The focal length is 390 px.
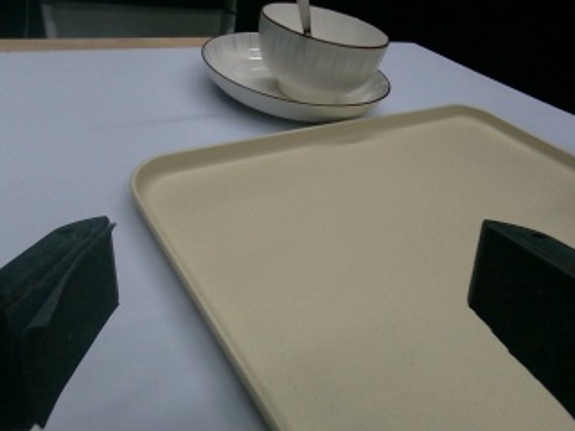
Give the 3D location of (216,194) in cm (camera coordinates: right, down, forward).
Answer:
(-4.5, -1.3, 24.3)

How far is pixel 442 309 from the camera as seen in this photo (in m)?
0.211

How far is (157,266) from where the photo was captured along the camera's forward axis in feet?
0.631

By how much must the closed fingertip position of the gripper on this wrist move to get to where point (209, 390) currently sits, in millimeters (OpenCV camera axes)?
(-31, 62, 37)

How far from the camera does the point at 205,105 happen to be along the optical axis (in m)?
0.344

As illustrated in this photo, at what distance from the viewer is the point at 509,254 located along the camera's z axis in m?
0.088

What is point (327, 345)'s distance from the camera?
0.178 metres

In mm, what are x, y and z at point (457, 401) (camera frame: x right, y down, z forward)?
(72, 80, 172)

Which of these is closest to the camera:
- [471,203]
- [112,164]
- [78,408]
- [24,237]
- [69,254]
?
[69,254]

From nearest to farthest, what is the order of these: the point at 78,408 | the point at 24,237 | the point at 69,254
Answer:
the point at 69,254 → the point at 78,408 → the point at 24,237

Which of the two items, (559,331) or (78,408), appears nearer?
(559,331)

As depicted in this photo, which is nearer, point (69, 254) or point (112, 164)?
point (69, 254)

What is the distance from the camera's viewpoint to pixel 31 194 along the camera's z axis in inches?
8.34

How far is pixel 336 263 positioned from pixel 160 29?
5.660ft

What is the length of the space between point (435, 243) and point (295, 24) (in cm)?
25.2

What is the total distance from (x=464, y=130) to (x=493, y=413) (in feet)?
0.996

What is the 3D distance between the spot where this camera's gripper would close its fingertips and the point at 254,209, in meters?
0.128

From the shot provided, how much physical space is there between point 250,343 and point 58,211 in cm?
13.1

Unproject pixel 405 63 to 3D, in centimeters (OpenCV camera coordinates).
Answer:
(16.4, -21.3, 56.2)

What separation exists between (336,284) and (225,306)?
0.061 metres

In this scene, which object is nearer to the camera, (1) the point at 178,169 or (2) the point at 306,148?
(1) the point at 178,169

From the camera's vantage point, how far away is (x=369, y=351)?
0.181 metres

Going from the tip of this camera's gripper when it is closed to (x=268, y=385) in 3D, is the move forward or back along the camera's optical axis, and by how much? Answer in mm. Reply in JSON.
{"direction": "forward", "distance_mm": 43}

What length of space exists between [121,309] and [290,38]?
9.51 inches

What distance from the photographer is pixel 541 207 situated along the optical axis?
12.63 inches

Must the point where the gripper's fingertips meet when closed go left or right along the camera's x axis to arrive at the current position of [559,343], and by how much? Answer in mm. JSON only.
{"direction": "right", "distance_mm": 51}

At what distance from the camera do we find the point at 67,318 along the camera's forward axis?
6.8 cm
